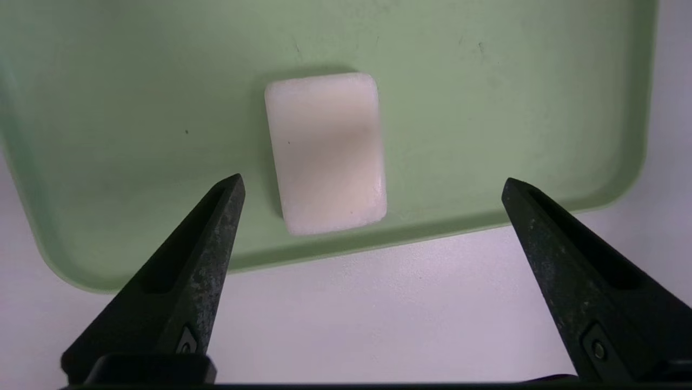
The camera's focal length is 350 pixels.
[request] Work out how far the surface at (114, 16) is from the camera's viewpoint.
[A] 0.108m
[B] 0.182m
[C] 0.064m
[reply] [B] 0.182m
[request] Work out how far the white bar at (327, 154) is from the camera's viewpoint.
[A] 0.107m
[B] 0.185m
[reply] [B] 0.185m
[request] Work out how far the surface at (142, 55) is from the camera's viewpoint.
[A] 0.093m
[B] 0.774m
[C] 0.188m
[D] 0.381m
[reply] [C] 0.188m
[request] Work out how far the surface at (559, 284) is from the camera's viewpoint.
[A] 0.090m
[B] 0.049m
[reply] [A] 0.090m
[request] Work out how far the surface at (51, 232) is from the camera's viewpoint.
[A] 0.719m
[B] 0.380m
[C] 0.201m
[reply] [C] 0.201m
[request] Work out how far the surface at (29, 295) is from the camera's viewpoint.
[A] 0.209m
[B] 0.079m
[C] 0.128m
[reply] [A] 0.209m
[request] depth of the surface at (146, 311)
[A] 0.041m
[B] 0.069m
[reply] [B] 0.069m
